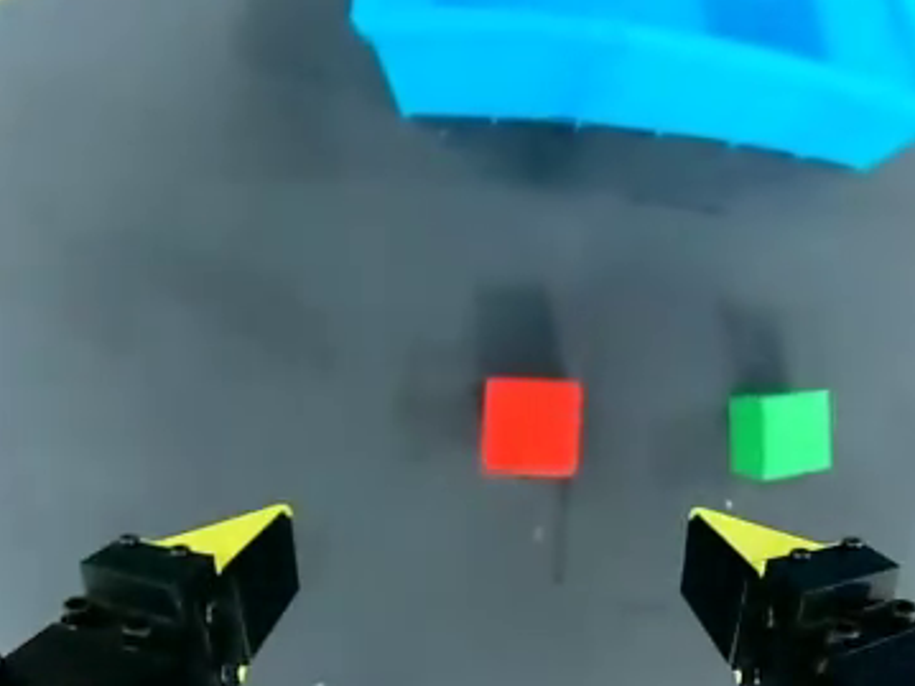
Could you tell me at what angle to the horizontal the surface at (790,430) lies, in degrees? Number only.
2
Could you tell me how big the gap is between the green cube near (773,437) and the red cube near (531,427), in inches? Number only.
2.6
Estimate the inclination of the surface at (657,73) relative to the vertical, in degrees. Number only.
7
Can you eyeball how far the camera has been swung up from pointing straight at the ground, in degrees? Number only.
5
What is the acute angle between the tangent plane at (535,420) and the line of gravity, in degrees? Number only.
88
